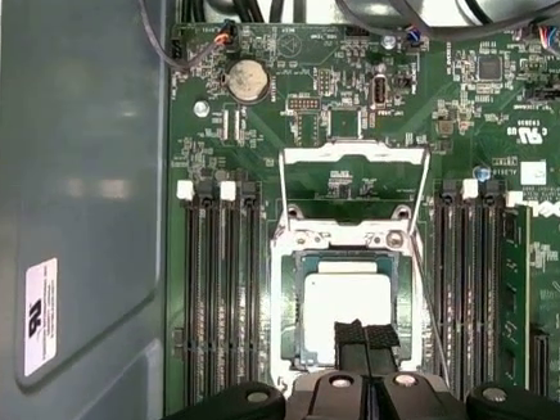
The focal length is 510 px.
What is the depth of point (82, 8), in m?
0.166
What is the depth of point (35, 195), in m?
0.140
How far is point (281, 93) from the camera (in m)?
0.258
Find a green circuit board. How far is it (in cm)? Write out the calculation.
Pixel: (504, 113)
Edge pixels: (452, 44), (452, 373)
Size in the image = 373 - 44 = 329 px
Physical size: about 16.6 cm
Depth = focal length * physical size / size in the image = 510 * 16.6 / 329 = 25.7 cm
